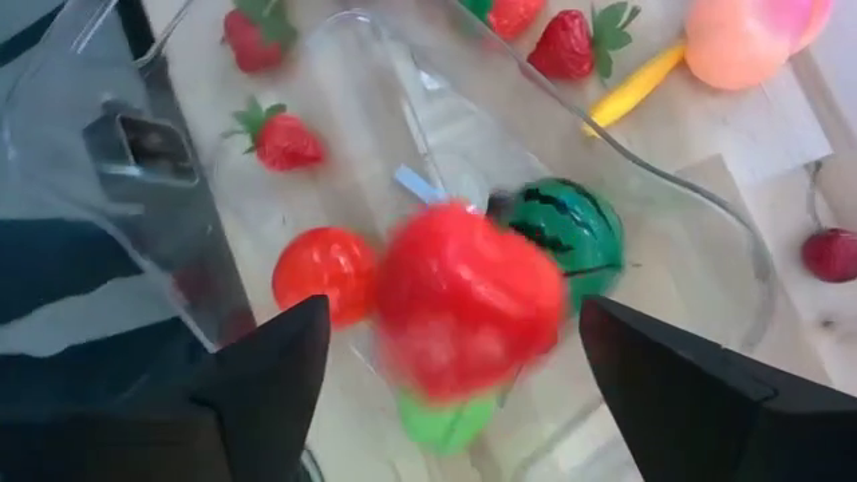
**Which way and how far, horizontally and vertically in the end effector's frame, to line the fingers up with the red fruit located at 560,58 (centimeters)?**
You'd move 5.4 centimeters to the right and 6.4 centimeters up.

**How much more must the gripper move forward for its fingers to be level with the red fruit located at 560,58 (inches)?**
5.2 inches ahead.

